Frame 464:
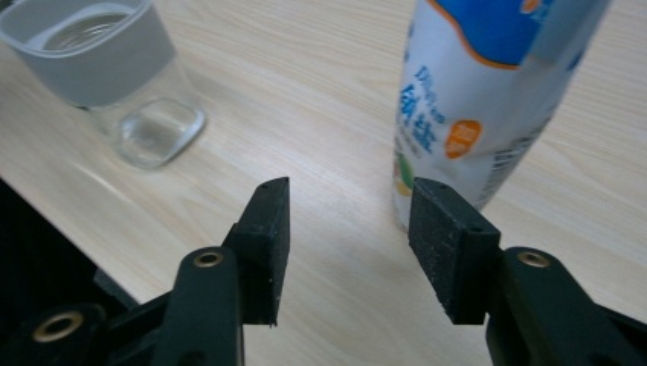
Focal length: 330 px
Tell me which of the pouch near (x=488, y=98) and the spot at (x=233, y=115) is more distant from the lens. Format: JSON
{"result": "spot at (x=233, y=115)"}
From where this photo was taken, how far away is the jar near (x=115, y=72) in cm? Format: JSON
{"result_cm": 18.8}
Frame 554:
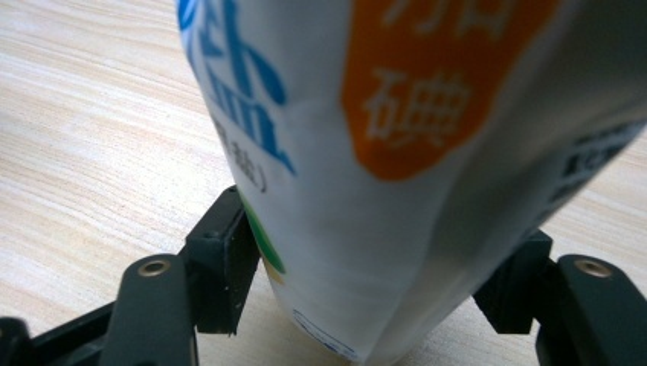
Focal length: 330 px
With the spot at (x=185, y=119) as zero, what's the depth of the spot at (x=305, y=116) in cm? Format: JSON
{"result_cm": -13.3}
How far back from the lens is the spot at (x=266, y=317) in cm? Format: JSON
{"result_cm": 11.6}
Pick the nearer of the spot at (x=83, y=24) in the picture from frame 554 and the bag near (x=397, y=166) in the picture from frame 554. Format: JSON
{"result": "bag near (x=397, y=166) in the picture from frame 554"}
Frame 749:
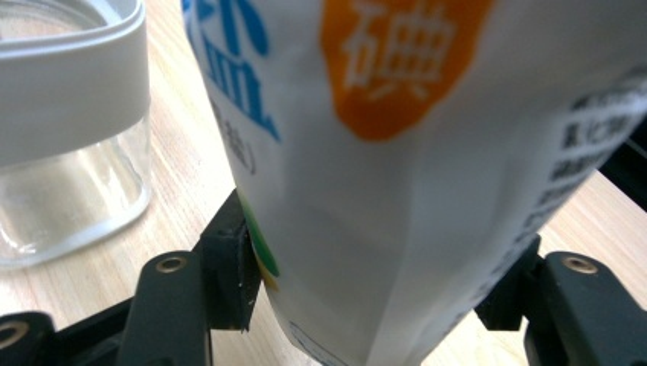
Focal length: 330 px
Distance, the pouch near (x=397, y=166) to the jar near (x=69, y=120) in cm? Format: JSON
{"result_cm": 9.3}
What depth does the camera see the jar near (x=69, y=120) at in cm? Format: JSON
{"result_cm": 9.0}
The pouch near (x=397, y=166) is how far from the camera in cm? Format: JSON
{"result_cm": 4.3}
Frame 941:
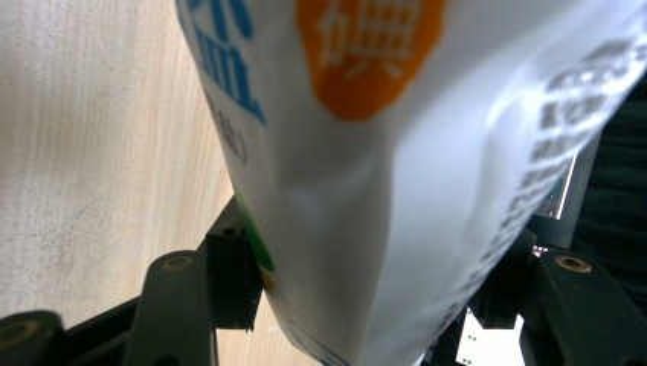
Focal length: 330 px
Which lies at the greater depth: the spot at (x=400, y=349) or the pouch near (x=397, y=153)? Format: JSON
{"result": "spot at (x=400, y=349)"}
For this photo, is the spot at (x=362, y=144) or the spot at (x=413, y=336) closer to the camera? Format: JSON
{"result": "spot at (x=362, y=144)"}
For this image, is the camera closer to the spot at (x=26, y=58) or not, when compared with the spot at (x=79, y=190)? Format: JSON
{"result": true}
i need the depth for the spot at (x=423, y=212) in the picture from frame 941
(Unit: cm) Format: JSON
{"result_cm": 4.7}
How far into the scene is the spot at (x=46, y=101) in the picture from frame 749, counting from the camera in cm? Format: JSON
{"result_cm": 8.2}
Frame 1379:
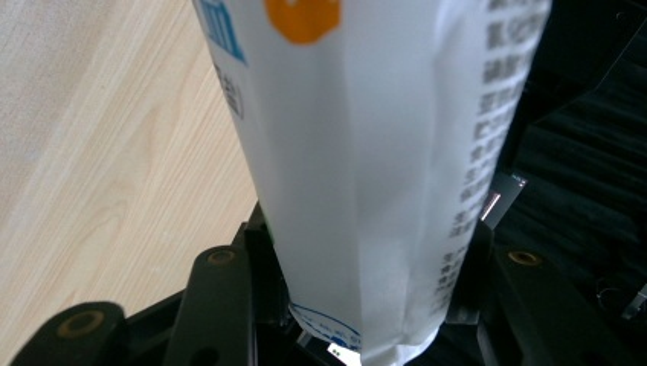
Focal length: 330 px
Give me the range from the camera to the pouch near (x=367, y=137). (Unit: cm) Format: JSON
{"result_cm": 4.6}
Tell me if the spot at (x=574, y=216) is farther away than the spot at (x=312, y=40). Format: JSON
{"result": true}
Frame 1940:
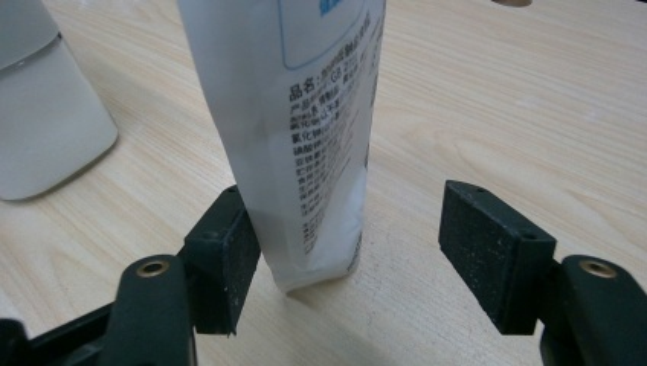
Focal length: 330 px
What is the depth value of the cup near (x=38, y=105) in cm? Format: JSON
{"result_cm": 15.5}
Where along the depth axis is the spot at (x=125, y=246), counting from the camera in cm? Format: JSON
{"result_cm": 16.1}
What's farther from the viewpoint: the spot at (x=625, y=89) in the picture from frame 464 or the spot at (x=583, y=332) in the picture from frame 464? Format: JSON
{"result": "spot at (x=625, y=89) in the picture from frame 464"}
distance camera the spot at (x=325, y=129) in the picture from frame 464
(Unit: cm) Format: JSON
{"result_cm": 26.9}
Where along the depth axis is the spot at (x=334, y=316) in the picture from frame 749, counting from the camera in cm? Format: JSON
{"result_cm": 6.8}
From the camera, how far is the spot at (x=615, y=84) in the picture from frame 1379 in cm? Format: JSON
{"result_cm": 150.0}
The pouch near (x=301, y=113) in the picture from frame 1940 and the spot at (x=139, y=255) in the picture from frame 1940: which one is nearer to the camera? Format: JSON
{"result": "pouch near (x=301, y=113) in the picture from frame 1940"}
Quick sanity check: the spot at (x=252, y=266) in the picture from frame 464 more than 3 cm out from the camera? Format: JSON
{"result": true}
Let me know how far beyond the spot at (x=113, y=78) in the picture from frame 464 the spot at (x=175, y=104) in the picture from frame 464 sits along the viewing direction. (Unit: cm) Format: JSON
{"result_cm": 4.6}
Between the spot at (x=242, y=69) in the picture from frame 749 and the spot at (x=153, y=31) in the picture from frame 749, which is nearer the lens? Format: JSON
{"result": "spot at (x=242, y=69) in the picture from frame 749"}
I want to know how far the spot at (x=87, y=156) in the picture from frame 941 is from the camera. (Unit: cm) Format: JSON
{"result_cm": 13.6}
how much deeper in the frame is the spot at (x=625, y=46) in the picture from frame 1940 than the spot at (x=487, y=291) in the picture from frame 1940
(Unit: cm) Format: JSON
{"result_cm": 22.0}
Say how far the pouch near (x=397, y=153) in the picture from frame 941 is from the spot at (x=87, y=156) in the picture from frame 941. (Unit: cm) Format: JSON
{"result_cm": 14.3}
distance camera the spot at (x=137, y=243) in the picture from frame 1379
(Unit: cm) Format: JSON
{"result_cm": 28.3}
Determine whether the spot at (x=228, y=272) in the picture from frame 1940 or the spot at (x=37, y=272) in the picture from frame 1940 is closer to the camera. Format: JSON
{"result": "spot at (x=228, y=272) in the picture from frame 1940"}
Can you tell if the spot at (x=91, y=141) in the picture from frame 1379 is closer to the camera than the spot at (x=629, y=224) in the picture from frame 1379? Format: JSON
{"result": true}
